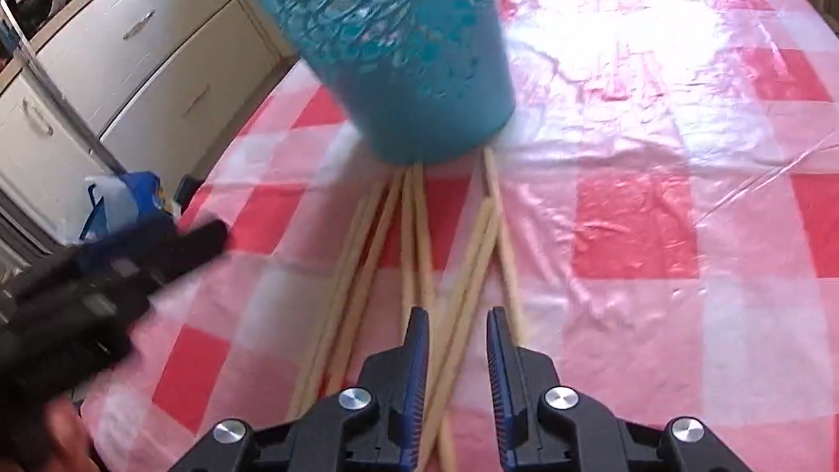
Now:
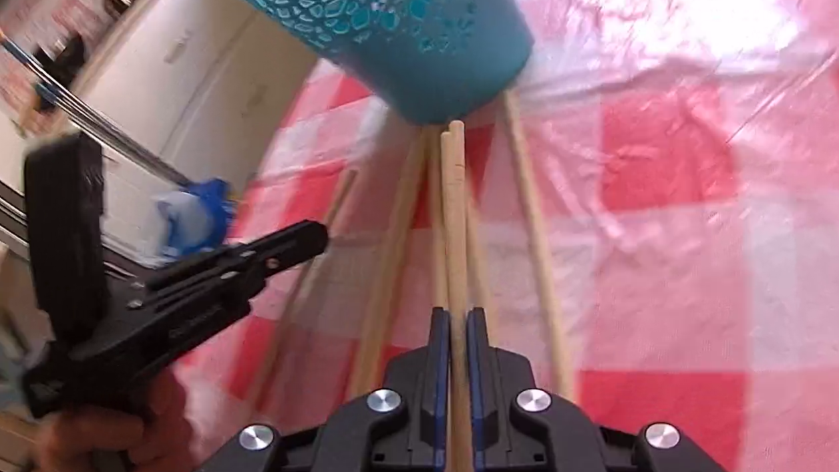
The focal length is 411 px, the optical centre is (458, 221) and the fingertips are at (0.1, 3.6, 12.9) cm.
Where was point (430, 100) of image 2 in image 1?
[410, 142]
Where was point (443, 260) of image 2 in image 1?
[410, 302]
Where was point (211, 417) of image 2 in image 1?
[143, 436]
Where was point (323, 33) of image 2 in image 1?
[329, 54]
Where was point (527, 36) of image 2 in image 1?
[511, 98]
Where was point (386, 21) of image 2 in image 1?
[396, 57]
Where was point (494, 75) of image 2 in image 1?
[476, 130]
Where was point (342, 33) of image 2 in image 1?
[349, 59]
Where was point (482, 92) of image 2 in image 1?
[459, 144]
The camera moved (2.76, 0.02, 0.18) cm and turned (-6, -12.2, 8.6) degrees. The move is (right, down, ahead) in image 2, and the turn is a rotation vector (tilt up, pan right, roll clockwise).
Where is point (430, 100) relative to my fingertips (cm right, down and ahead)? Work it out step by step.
Same point in image 1: (410, 142)
Lens distortion: small
Without the rotation = (410, 142) rotated by (6, 12.2, -8.6) degrees = (483, 99)
Parallax in x = 483 - 430 = 53 px
Pixels from centre = 483 - 458 = 25 px
Depth = (focal length × move right - pixels from centre × move ahead) / parallax = (411 × 2.76 - 25 × 0.18) / 53 = (1134.36 - 4.5) / 53 = 1129.86 / 53 = 21.3 cm
Right of the camera ≈ -1.5 cm
Down from the camera ≈ -6.5 cm
Offset = (right, down, depth) - fingertips = (-1.5, -6.5, 21.3) - (0.1, 3.6, 12.9) = (-1.6, -10.1, 8.4) cm
Would the fingertips close on that exact spot? no
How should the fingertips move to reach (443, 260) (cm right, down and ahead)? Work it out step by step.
Same point in image 1: (410, 302)
Lens distortion: small
Without the rotation = (410, 302) rotated by (6, 12.2, -8.6) degrees = (507, 258)
Parallax in x = 507 - 443 = 64 px
Pixels from centre = 507 - 458 = 49 px
Depth = (focal length × move right - pixels from centre × move ahead) / parallax = (411 × 2.76 - 49 × 0.18) / 64 = (1134.36 - 8.82) / 64 = 1125.54 / 64 = 17.6 cm
Right of the camera = (x - centre x) × depth / focal length = (443 - 458) × 17.6 / 411 = -0.6 cm
Down from the camera = (y - centre y) × depth / focal length = (260 - 221) × 17.6 / 411 = 1.7 cm
Offset = (right, down, depth) - fingertips = (-0.6, 1.7, 17.6) - (0.1, 3.6, 12.9) = (-0.7, -1.9, 4.7) cm
Would the fingertips close on that exact spot? no
